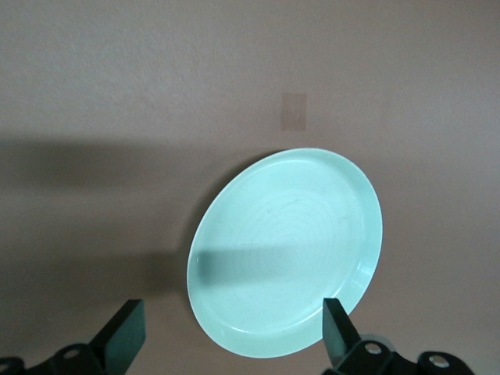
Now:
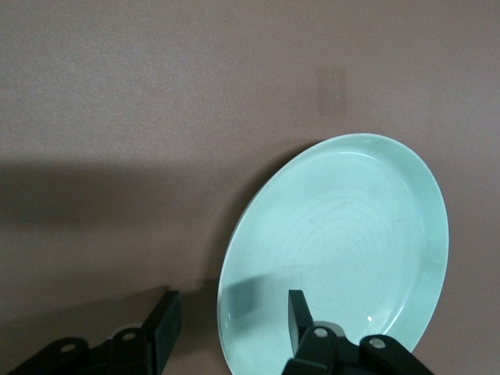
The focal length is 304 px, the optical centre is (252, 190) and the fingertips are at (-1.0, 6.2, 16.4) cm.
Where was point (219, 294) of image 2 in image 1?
[190, 259]
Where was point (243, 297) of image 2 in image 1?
[209, 263]
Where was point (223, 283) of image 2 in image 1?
[193, 252]
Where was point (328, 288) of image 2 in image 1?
[279, 264]
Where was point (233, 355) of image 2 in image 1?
[198, 303]
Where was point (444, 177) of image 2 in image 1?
[389, 185]
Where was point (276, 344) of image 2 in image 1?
[233, 302]
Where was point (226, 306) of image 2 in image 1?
[194, 268]
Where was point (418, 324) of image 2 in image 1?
[352, 300]
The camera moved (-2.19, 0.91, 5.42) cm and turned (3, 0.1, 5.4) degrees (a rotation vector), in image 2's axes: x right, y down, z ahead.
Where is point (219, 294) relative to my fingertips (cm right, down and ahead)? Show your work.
Match in image 1: (190, 259)
Lens distortion: small
Without the rotation = (190, 259) rotated by (-3, -0.1, -5.4) degrees = (196, 282)
Shift in x = 196 - 219 = -23 px
Pixels from centre = 196 - 252 = -56 px
Depth = (focal length * move right - pixels from centre * move ahead) / shift = (304 * (-2.19) - (-56) * 5.42) / (-23) = (-665.76 - (-303.52)) / (-23) = -362.24 / (-23) = 15.7 cm
Right of the camera = (x - centre x) * depth / focal length = (219 - 252) * 15.7 / 304 = -1.7 cm
Down from the camera = (y - centre y) * depth / focal length = (294 - 190) * 15.7 / 304 = 5.4 cm
Offset = (right, down, depth) - fingertips = (-1.7, 5.4, 15.7) - (-1.0, 6.2, 16.4) = (-0.7, -0.8, -0.7) cm
Between the fingers? yes
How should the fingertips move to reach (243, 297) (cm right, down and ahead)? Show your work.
Match in image 1: (209, 263)
Lens distortion: small
Without the rotation = (209, 263) rotated by (-3, -0.1, -5.4) degrees = (216, 284)
Shift in x = 216 - 243 = -27 px
Pixels from centre = 216 - 252 = -36 px
Depth = (focal length * move right - pixels from centre * move ahead) / shift = (304 * (-2.19) - (-36) * 5.42) / (-27) = (-665.76 - (-195.12)) / (-27) = -470.64 / (-27) = 17.4 cm
Right of the camera = (x - centre x) * depth / focal length = (243 - 252) * 17.4 / 304 = -0.5 cm
Down from the camera = (y - centre y) * depth / focal length = (297 - 190) * 17.4 / 304 = 6.1 cm
Offset = (right, down, depth) - fingertips = (-0.5, 6.1, 17.4) - (-1.0, 6.2, 16.4) = (0.5, -0.1, 1.0) cm
Between the fingers? maybe
